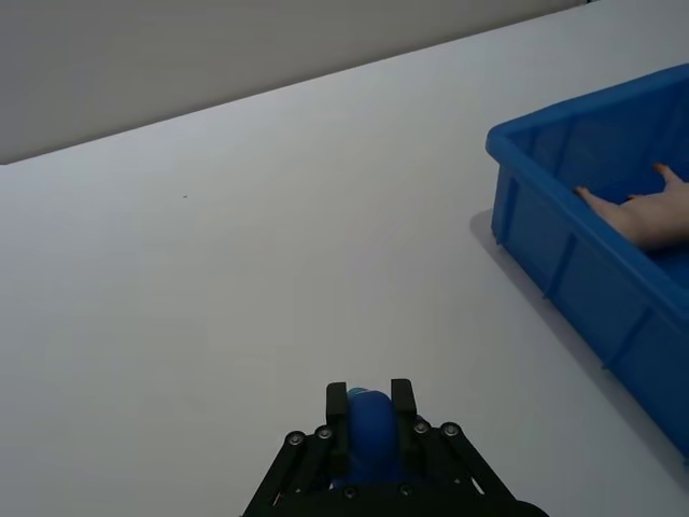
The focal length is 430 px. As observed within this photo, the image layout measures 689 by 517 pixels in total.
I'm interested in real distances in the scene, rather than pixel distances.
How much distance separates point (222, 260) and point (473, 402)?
169mm

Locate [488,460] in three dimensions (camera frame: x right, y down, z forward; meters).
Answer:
(0.062, 0.091, 0.184)

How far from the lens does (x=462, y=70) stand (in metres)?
0.417

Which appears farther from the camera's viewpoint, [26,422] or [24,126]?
[24,126]

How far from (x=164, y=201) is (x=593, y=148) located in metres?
0.288

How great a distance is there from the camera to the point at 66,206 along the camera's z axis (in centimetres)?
32.4

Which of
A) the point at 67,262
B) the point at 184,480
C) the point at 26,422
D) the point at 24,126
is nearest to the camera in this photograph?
the point at 184,480

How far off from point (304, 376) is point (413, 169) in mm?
177

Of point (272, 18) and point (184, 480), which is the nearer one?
point (184, 480)

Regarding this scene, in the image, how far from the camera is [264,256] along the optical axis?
27.0 cm

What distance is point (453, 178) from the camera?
0.310 m

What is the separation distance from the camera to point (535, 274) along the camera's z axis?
0.237 meters

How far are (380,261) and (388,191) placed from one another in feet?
0.212

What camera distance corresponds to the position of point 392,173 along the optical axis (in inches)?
12.49

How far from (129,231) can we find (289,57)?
0.794 ft

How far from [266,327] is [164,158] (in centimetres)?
20.3

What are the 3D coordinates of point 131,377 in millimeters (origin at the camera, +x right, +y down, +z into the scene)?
(-112, 66, 221)

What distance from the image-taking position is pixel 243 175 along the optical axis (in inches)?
13.01

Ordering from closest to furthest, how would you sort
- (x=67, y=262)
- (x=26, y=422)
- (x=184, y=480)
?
1. (x=184, y=480)
2. (x=26, y=422)
3. (x=67, y=262)

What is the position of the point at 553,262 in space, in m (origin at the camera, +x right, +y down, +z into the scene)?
(0.104, 0.005, 0.211)

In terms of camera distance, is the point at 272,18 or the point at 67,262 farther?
the point at 272,18

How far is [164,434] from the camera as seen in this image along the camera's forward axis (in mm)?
200

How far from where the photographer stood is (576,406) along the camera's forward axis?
0.196 meters
